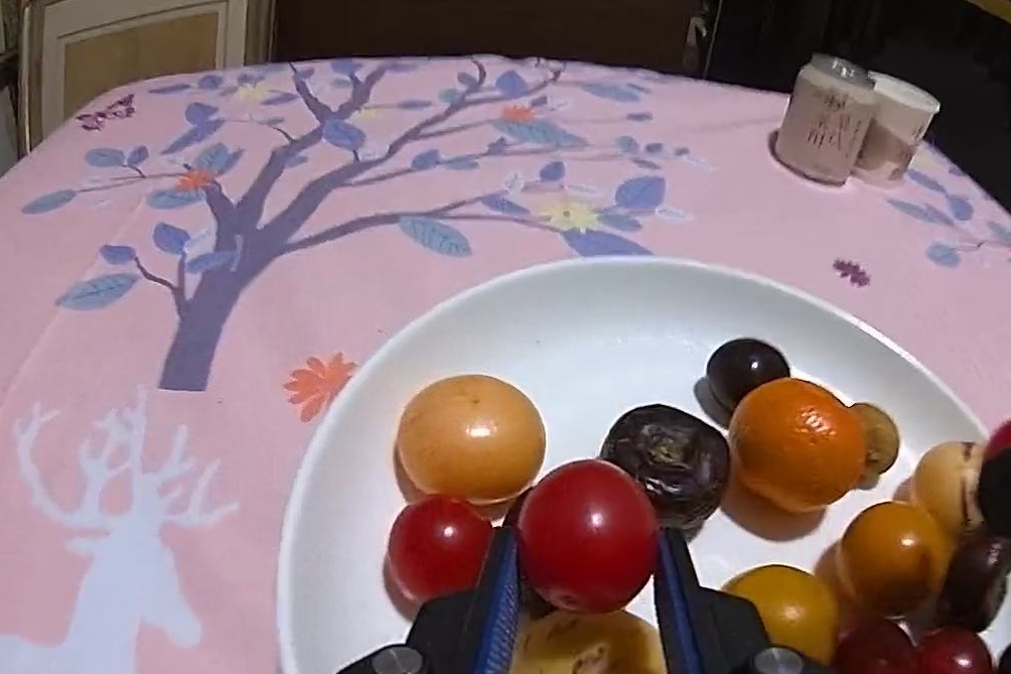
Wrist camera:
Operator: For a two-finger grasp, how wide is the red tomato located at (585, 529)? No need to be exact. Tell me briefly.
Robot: 3 centimetres
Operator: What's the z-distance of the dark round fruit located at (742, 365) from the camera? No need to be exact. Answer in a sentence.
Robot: The camera is 22 centimetres from the dark round fruit located at (742, 365).
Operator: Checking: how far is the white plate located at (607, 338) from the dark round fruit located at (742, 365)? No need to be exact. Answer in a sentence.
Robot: That's roughly 5 centimetres.
